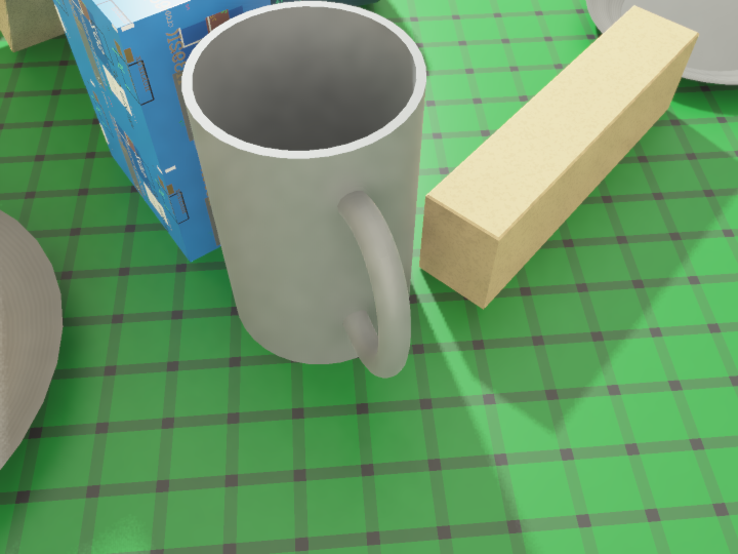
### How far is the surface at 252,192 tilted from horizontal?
90 degrees.

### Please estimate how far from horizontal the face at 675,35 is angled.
0 degrees.

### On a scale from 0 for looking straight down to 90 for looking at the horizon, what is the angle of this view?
36 degrees.

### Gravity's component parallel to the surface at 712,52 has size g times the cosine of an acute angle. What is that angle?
90 degrees.

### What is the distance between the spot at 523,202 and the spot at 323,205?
9.6 cm.

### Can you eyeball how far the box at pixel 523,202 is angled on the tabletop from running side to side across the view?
49 degrees.

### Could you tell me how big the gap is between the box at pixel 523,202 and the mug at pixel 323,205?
0.6 cm.

